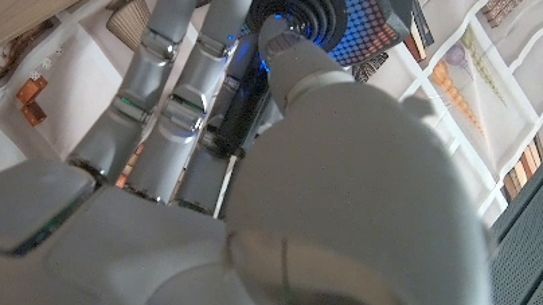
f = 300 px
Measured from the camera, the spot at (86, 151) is 87 mm away.
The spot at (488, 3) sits 801 mm from the camera.
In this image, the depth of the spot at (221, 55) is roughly 111 mm.
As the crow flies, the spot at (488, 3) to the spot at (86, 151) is 963 mm.
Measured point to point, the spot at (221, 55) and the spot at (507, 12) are 958 mm apart.
